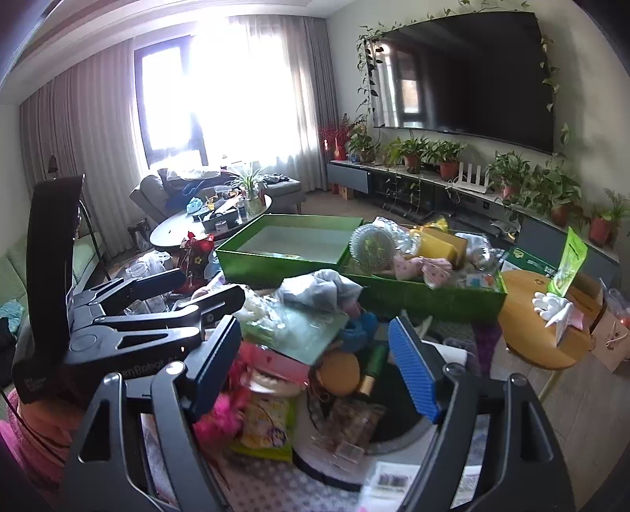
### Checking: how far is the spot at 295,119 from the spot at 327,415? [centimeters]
281.7 cm

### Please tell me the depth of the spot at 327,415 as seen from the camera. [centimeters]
23.7 cm

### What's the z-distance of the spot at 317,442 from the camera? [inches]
8.1 in

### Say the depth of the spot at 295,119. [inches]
95.9 in

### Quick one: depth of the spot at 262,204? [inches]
50.0 in

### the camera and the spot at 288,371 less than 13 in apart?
yep

